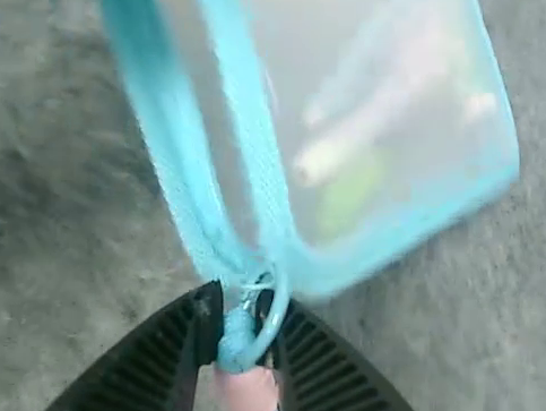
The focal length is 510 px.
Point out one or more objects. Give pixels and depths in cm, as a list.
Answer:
- stationery (380,108): 26.3 cm

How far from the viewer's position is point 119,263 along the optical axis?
0.208 metres

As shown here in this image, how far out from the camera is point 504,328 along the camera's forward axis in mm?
262

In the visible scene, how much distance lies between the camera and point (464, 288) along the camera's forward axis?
0.259 m

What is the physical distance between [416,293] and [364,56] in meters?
0.123

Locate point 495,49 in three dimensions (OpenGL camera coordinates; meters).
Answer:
(0.127, 0.089, -0.294)

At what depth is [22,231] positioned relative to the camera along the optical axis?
19.9 cm

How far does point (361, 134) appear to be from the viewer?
0.258 meters

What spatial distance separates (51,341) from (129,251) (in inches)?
1.74

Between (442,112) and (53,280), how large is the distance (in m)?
0.205

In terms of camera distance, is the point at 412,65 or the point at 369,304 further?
the point at 412,65

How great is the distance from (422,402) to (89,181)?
7.15 inches

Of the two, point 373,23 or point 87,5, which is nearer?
point 87,5

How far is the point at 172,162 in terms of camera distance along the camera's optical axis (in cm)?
14.1

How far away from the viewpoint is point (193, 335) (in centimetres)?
11.2

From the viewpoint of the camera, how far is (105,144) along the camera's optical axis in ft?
0.704

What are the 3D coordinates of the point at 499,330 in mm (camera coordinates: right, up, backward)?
(116, -64, -261)

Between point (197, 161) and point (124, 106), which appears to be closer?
point (197, 161)
